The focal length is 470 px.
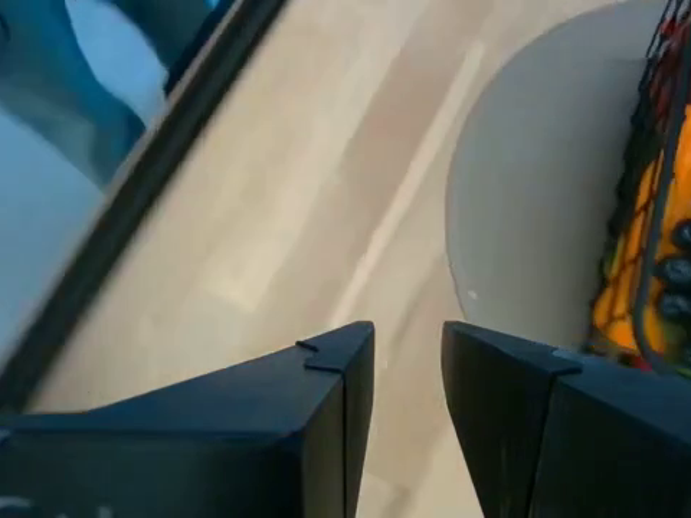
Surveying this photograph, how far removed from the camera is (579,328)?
291mm

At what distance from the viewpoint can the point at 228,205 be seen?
333 mm

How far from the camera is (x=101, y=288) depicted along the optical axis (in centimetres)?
32.1

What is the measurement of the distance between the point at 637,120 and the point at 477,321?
0.188m

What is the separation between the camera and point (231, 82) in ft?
1.173

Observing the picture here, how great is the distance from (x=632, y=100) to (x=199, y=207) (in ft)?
1.070

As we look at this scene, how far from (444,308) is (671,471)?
264 mm

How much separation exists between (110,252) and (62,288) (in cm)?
3.6

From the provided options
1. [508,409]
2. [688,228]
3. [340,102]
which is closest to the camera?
[508,409]

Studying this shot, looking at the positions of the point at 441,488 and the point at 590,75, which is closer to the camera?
the point at 441,488

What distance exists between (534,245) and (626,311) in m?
0.096

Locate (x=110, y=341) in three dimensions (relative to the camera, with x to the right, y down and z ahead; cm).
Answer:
(-15.4, 5.4, 31.1)

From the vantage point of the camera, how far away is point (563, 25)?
35.6cm

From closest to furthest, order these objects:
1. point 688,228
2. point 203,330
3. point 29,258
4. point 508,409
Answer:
point 508,409 → point 688,228 → point 203,330 → point 29,258

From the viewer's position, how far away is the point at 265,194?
0.333 meters

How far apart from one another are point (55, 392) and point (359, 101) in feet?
0.935

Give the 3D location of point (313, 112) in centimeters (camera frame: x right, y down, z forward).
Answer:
(-2.4, -10.9, 34.9)

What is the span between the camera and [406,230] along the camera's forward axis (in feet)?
1.046

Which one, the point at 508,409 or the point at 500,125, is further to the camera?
the point at 500,125

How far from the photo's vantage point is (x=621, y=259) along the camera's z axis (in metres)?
0.242

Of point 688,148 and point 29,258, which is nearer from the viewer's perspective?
point 688,148

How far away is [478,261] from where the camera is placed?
1.011 feet

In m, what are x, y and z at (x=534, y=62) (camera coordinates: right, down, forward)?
(0.144, -0.150, 0.348)
